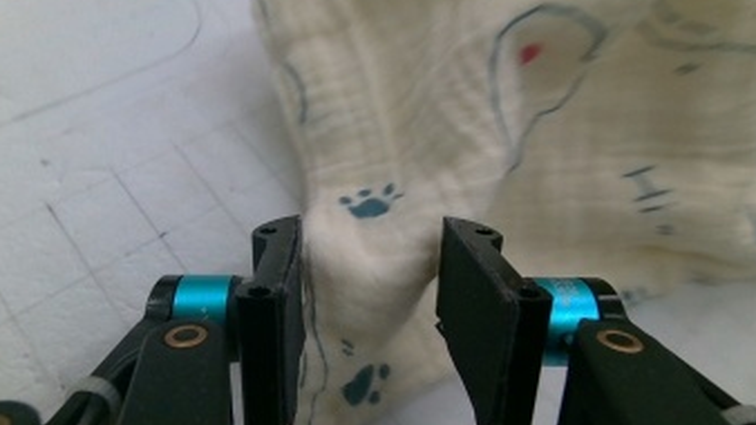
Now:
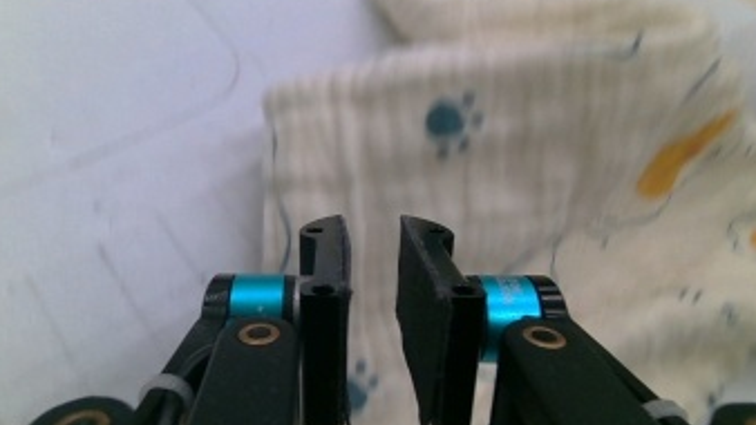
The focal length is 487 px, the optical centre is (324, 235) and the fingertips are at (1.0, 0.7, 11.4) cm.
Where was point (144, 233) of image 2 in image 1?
[99, 189]
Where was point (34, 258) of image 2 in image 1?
out of view
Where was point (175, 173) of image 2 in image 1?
[134, 127]
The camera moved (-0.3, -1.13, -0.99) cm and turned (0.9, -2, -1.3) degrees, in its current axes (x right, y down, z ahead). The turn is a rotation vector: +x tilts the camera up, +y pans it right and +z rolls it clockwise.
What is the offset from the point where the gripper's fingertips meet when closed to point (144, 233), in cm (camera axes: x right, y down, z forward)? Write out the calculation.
In image 1: (99, 189)
Lens distortion: small
With the camera's turn undone = (99, 189) rotated by (-0.9, 2, 1.3) degrees = (121, 193)
Parallax in y = 193 - 233 = -40 px
Pixels from centre = 193 - 235 = -42 px
Depth = (focal length * move down - pixels from centre * move ahead) / parallax = (487 * (-1.13) - (-42) * (-0.99)) / (-40) = (-550.31 - 41.58) / (-40) = -591.89 / (-40) = 14.8 cm
Right of the camera = (x - centre x) * depth / focal length = (144 - 324) * 14.8 / 487 = -5.5 cm
Down from the camera = (y - centre y) * depth / focal length = (233 - 235) * 14.8 / 487 = -0.1 cm
From the fingertips = (right, down, depth) - fingertips = (-5.5, -0.1, 14.8) - (1.0, 0.7, 11.4) = (-6.5, -0.8, 3.4) cm
If I closed now, would that point be between the fingertips? no
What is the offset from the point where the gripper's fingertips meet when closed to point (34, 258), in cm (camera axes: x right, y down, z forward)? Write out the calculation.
In image 1: out of view, so can't triangulate
Estimated depth ~ 13.6 cm
Right of the camera = (x - centre x) * depth / focal length = (34 - 324) * 13.6 / 487 = -8.1 cm
Down from the camera = (y - centre y) * depth / focal length = (258 - 235) * 13.6 / 487 = 0.6 cm
From the fingertips = (right, down, depth) - fingertips = (-8.1, 0.6, 13.6) - (1.0, 0.7, 11.4) = (-9.1, -0.1, 2.2) cm
If I closed now, would that point be between the fingertips? no
